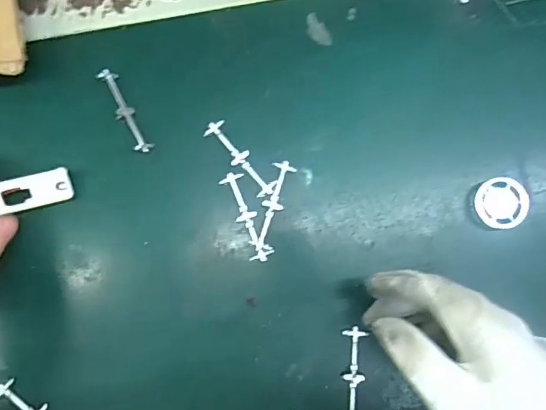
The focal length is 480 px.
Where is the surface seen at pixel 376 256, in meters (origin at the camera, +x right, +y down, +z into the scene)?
(0.081, 0.040, 0.373)

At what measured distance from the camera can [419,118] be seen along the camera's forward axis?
15.31 inches

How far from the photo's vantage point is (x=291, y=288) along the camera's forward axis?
366 mm

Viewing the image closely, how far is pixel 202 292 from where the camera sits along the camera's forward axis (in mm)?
369

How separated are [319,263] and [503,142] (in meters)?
0.180

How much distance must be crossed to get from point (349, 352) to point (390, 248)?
86 millimetres

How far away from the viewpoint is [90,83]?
376 millimetres

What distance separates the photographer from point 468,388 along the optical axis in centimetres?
25.9

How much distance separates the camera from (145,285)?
371mm

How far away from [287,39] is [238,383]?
276mm

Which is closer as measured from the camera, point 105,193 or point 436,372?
point 436,372

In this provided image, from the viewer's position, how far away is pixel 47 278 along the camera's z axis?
368mm

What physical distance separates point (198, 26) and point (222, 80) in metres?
0.051

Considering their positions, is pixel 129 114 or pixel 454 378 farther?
pixel 129 114

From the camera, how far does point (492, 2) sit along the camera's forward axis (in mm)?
397

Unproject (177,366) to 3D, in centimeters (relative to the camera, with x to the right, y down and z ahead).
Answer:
(-7.3, 12.5, 36.7)

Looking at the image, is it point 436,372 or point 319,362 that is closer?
point 436,372

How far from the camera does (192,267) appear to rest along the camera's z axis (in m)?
0.371

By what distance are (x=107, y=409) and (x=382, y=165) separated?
0.936 feet

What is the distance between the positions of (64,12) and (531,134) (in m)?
0.394

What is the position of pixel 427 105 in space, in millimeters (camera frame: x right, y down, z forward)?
(126, -81, 389)
